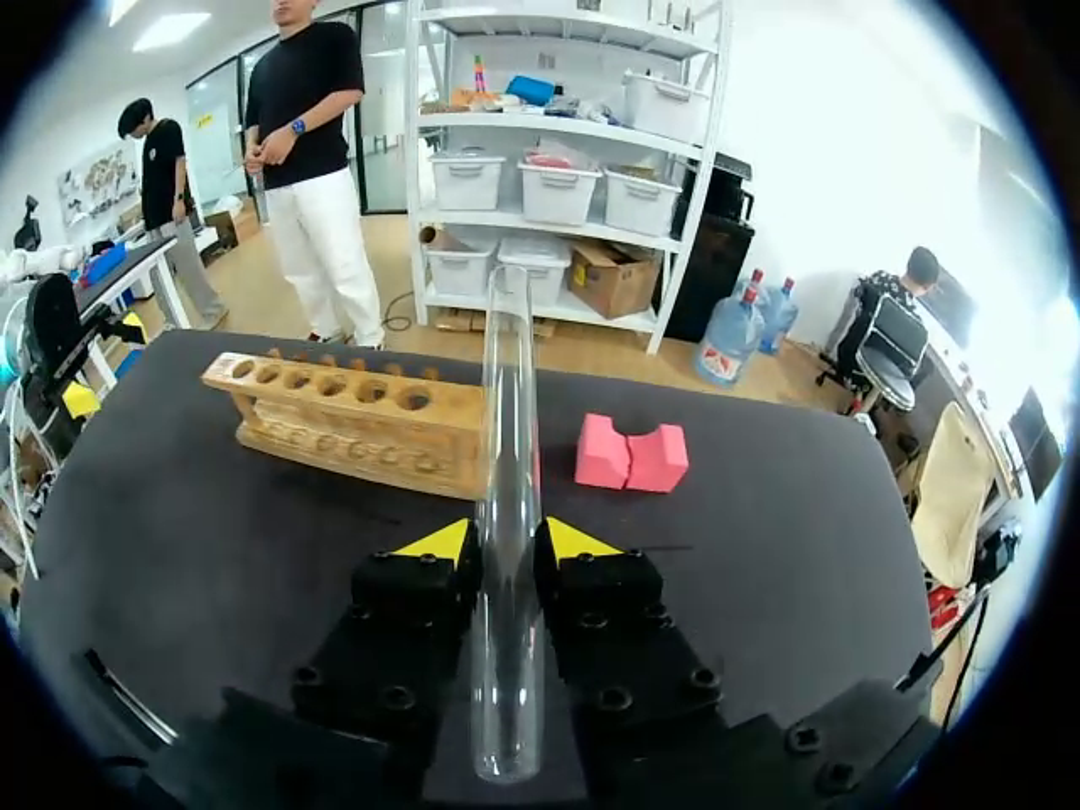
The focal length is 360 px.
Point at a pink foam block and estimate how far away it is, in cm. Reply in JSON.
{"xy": [601, 448], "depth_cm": 25.4}
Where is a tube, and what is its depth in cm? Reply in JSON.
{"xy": [508, 623], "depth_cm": 9.3}
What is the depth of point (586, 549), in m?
0.087
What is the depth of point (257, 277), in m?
2.085
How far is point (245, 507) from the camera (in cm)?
22.0
